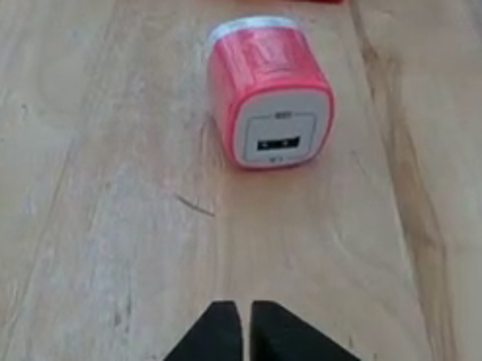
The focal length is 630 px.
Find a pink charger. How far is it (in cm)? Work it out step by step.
Location: (274, 100)
Edges: (254, 17), (286, 166)
Apparent span = √((286 - 254)² + (166 - 17)²) = 152 px
Actual span ≈ 4.3 cm
Distance from the camera = focal length × actual span / apparent span = 630 × 4.3 / 152 = 17.8 cm
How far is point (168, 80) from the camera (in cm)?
21.3
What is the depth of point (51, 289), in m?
0.150
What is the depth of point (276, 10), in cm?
24.9
